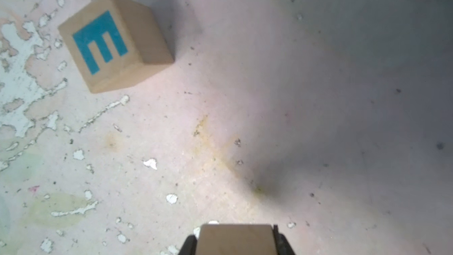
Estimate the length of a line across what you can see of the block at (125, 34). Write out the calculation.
Physical size ≈ 3.9 cm
Edges: (74, 61), (155, 20)
Size in the image = √((155 - 74)² + (61 - 20)²) = 91 px
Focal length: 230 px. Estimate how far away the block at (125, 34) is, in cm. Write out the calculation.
Distance = focal length × physical size / size in the image = 230 × 3.9 / 91 = 9.9 cm
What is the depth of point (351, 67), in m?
0.104
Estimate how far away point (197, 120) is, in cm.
12.2
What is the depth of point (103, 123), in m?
0.132
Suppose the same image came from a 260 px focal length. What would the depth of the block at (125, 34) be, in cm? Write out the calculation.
Distance = focal length × physical size / size in the image = 260 × 3.9 / 91 = 11.1 cm
